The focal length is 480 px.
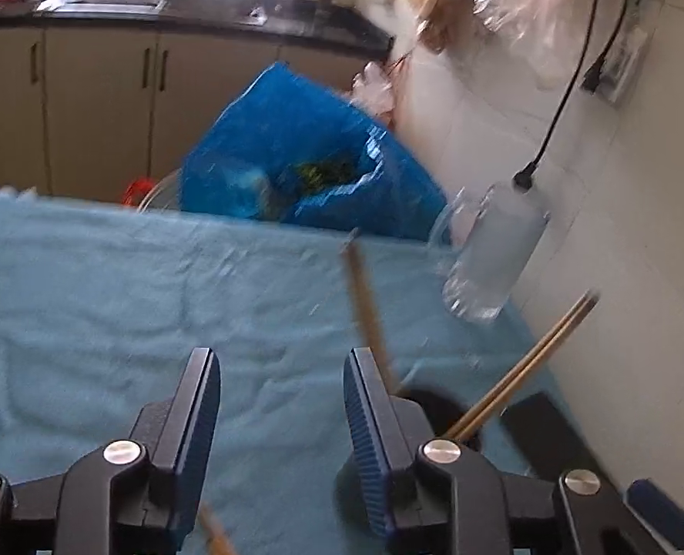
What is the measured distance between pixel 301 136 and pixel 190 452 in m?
0.775

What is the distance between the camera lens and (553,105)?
683mm

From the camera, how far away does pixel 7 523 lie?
0.190 feet

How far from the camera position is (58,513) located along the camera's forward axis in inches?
2.36

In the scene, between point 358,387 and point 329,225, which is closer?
point 358,387

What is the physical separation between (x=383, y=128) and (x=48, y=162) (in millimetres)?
1195

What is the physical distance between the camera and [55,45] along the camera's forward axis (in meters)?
1.102

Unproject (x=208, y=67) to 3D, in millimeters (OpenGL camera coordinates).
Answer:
(-390, 628, -1274)

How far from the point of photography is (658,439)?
0.462 metres

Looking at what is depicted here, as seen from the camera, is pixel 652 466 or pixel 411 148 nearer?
pixel 652 466

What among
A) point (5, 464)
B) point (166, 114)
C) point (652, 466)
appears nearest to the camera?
point (5, 464)

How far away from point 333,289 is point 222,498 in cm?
27.7

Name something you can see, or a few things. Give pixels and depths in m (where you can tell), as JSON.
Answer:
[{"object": "cup", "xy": [430, 402]}, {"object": "blue bag", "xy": [303, 155], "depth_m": 0.829}]

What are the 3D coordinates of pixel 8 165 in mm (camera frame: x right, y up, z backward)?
(-1151, 376, -1309)

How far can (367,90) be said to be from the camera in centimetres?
118.6

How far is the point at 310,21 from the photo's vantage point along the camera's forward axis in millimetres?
1510

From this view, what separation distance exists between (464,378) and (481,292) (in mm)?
114

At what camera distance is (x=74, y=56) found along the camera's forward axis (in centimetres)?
114.1
